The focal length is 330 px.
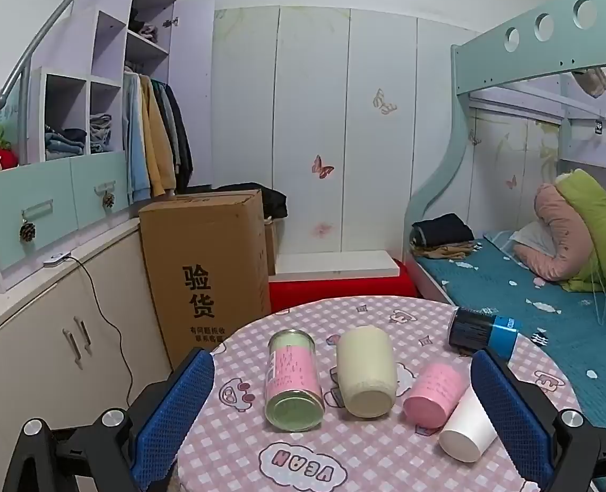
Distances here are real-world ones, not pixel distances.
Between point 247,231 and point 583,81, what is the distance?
4.361 feet

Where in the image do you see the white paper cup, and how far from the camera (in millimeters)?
[467,428], 258 millimeters

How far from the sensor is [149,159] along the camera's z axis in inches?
48.27

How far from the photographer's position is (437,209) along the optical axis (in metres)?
1.830

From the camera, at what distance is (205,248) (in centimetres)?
115.0

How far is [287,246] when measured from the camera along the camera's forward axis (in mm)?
1904

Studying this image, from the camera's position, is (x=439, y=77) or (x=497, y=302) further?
(x=439, y=77)

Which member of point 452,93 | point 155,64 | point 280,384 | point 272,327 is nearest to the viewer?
point 280,384

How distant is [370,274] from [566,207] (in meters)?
1.090

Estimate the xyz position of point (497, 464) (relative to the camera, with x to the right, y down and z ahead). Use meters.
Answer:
(0.203, 0.238, 0.247)

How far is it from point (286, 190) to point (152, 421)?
1783mm

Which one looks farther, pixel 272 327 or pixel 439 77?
pixel 439 77

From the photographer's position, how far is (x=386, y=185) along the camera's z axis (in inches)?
71.24

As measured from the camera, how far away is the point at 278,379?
34.9cm

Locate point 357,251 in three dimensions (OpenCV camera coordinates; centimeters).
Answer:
(32.4, 2.9, 191.1)

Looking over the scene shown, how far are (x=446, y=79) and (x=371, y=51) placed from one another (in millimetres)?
472

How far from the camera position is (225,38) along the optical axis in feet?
5.104

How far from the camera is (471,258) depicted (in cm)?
159.2
